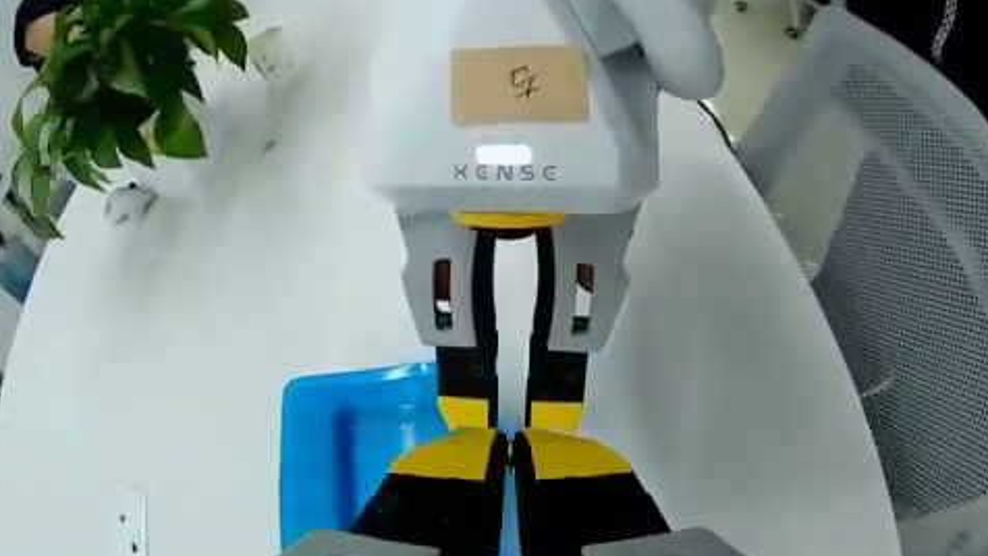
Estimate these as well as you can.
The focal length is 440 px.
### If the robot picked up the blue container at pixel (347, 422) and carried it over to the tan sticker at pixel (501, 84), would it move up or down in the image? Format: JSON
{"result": "up"}

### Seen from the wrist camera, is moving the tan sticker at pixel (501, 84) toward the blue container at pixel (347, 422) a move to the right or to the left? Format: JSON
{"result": "left"}

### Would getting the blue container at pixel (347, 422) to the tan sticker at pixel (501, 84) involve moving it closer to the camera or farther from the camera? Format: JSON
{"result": "closer"}

